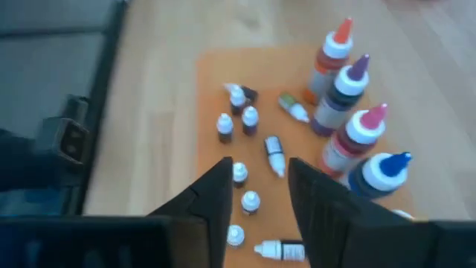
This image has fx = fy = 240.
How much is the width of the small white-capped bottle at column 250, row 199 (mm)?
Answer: 19 millimeters wide.
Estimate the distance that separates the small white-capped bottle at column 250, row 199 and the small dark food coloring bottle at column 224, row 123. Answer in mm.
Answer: They're about 91 millimeters apart.
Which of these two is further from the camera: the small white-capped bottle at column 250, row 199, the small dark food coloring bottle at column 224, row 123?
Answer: the small dark food coloring bottle
